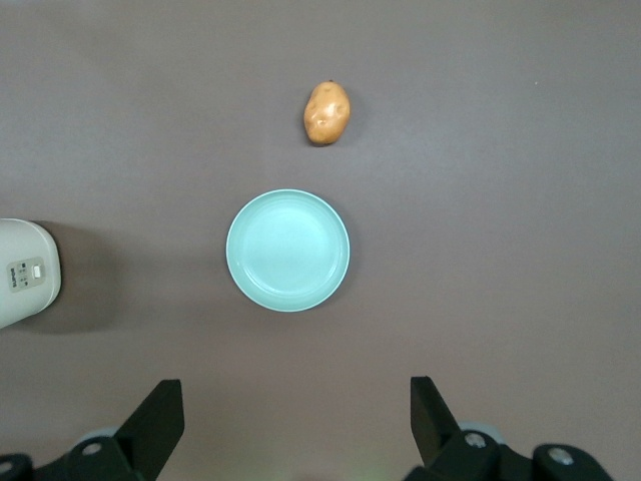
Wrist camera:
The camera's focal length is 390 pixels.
Operator: From a fixed spot the same distance from both, which of the potato or the pale green plate near (287,241) would need more zoom to fill the frame?
Robot: The potato
Operator: If someone wrote a plus sign in front of their answer for the length of the potato minus the length of the pale green plate near (287,241), did they err?
Robot: Yes
